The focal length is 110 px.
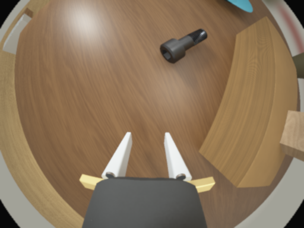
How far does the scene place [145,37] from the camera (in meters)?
0.108

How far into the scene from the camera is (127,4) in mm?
99

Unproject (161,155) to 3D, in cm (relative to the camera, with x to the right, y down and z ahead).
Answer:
(1.2, 5.1, 12.4)

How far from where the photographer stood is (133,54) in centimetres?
11.0

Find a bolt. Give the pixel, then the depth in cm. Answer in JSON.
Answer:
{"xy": [178, 47], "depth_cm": 8.8}

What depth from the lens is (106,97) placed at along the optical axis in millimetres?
113

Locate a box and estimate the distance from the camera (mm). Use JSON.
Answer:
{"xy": [253, 109], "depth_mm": 67}

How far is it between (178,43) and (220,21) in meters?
0.131

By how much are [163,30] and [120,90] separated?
0.094 metres

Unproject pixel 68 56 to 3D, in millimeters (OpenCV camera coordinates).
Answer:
(-114, -79, 102)

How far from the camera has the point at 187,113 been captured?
0.396 ft

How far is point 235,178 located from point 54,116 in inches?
8.57

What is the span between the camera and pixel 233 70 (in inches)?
4.40

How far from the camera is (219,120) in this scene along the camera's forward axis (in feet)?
0.365

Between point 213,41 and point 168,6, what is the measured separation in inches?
3.38

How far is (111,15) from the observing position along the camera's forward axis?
0.100m
